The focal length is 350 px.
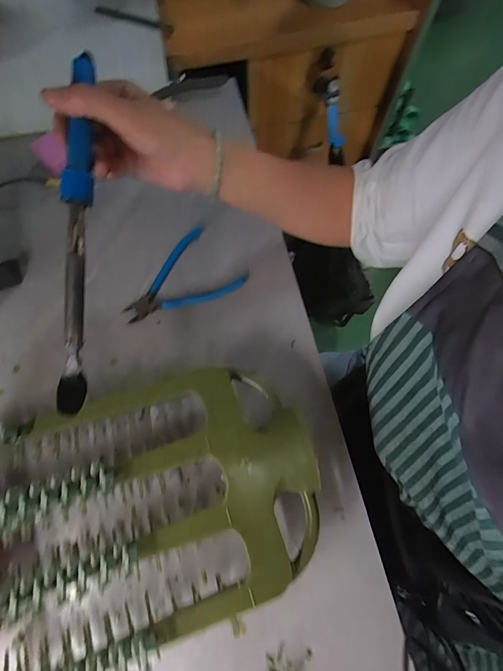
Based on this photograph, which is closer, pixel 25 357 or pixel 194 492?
pixel 194 492

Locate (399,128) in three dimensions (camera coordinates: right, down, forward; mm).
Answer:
(483, -677, 1143)

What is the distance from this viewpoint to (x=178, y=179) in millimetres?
335

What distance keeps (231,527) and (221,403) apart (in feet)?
0.35

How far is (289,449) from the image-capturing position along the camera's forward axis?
1.041 feet

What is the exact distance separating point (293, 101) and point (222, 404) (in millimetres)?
644

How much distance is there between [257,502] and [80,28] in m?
0.93

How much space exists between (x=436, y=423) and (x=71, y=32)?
0.97 metres

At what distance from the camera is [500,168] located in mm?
233

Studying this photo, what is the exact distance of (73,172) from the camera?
286 mm

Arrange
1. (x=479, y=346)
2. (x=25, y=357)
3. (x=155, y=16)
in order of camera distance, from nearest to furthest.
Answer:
(x=479, y=346) → (x=25, y=357) → (x=155, y=16)

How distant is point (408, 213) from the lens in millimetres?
329

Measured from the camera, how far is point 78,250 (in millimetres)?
293

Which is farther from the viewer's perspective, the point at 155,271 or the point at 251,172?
the point at 155,271

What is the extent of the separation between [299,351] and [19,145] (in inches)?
20.19

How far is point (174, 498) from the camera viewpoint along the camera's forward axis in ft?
1.20

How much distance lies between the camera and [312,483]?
31.5 centimetres

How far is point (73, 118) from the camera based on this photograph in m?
0.28

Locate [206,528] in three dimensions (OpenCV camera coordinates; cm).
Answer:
(-3.8, 16.4, 29.8)

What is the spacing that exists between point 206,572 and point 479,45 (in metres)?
1.59

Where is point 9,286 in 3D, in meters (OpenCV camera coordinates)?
(-0.306, -0.063, 0.443)

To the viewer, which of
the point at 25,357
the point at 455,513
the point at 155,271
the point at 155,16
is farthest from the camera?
the point at 155,16

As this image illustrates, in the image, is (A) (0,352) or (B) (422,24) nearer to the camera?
(A) (0,352)
